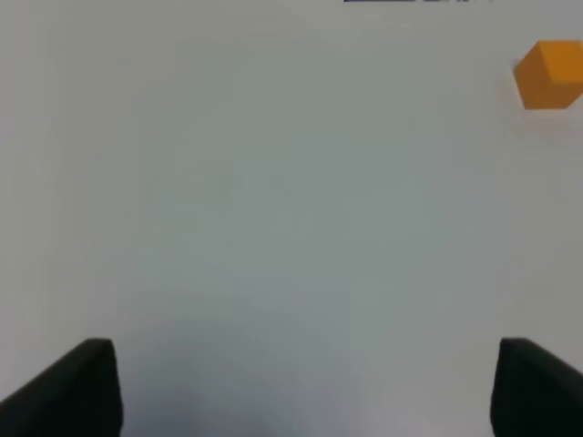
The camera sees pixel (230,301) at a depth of 339 millimetres.
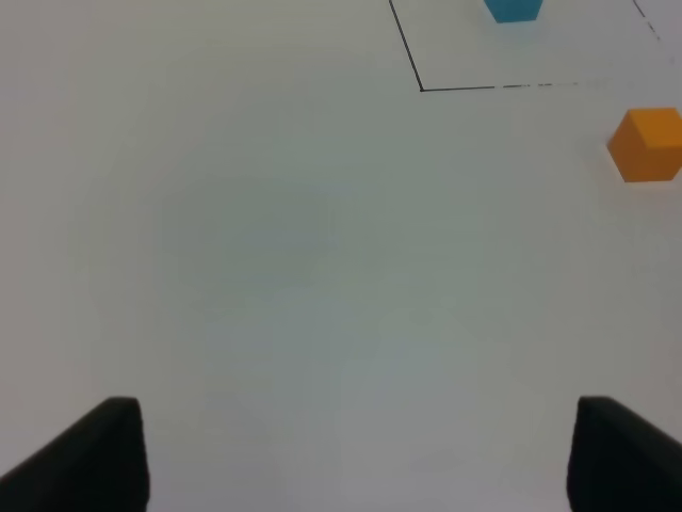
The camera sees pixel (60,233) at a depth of 397 millimetres.
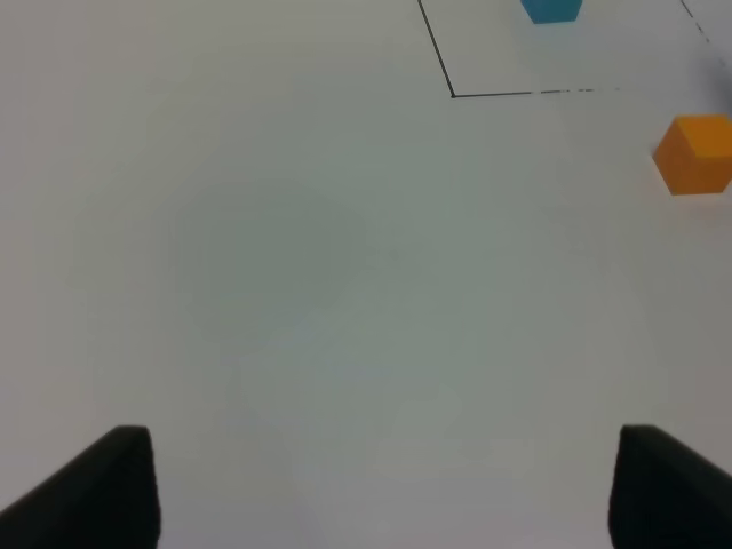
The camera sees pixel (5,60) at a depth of 492 millimetres.
